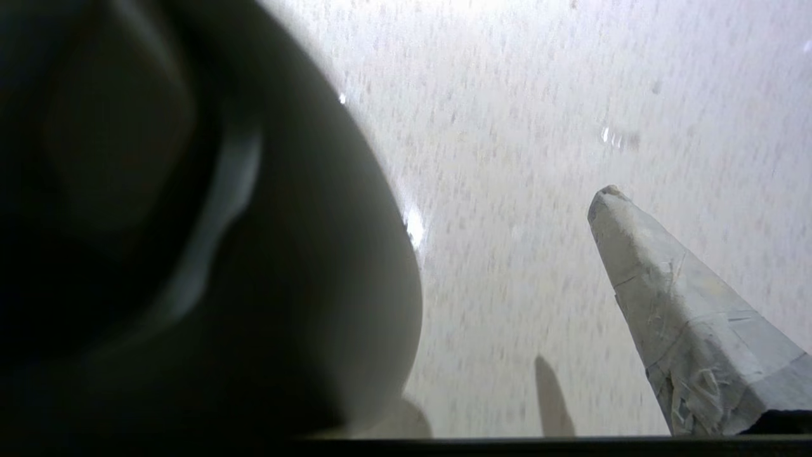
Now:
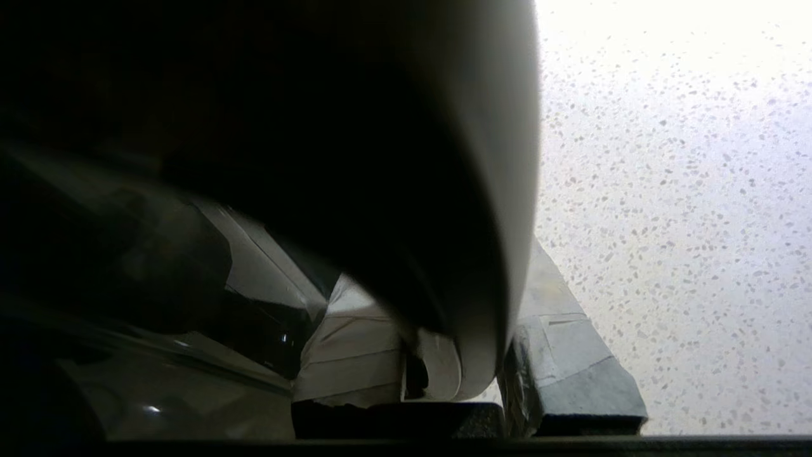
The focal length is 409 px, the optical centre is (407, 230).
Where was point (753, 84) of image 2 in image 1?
out of view
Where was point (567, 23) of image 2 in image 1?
out of view
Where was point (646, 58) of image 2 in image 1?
out of view
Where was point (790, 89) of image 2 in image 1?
out of view
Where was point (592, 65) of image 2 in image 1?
out of view
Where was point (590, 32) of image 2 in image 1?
out of view
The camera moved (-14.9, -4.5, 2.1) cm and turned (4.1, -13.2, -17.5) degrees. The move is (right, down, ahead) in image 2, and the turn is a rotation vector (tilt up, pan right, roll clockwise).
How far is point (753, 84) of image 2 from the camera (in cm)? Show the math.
In image 1: out of view, so can't triangulate
Depth ≈ 27.3 cm
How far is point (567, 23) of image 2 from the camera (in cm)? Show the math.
In image 1: out of view, so can't triangulate
Depth ≈ 31.7 cm
